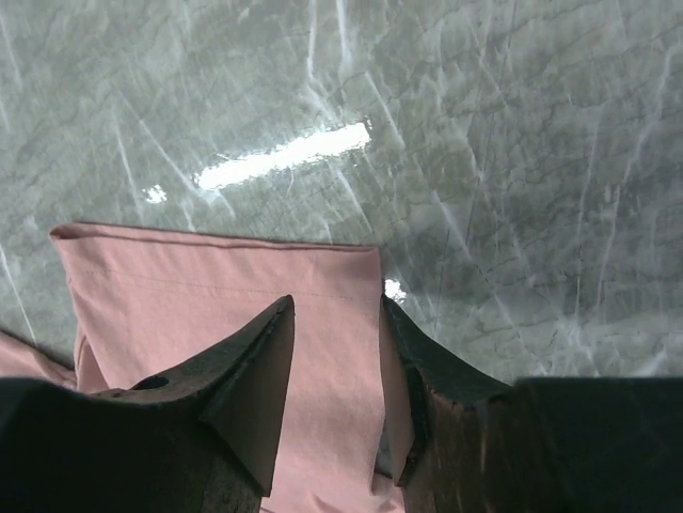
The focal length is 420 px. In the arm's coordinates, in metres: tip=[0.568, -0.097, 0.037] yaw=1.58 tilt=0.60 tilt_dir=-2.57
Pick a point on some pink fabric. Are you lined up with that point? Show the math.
Pink fabric: at (157, 294)
Spot straight below the gripper: (353, 285)
Gap right in the picture ≈ -0.102 m
Gap up in the picture ≈ -0.022 m
Picture right, in the arm's axes = (cos(yaw), sin(yaw)) = (cos(1.58), sin(1.58)) = (-0.009, 1.000)
Picture up, in the arm's axes = (-sin(yaw), cos(yaw)) = (-1.000, -0.009)
Move = gap right * picture right + gap up * picture up = -0.102 * (-0.009, 1.000) + (-0.022) * (-1.000, -0.009) = (0.023, -0.102) m
Goal = tip + move = (0.568, -0.097) + (0.023, -0.102) = (0.591, -0.199) m
Length of the move = sqrt(0.023^2 + (-0.102)^2) = 0.105 m
Lined up (within 0.02 m)? 0.105 >= 0.02, so no
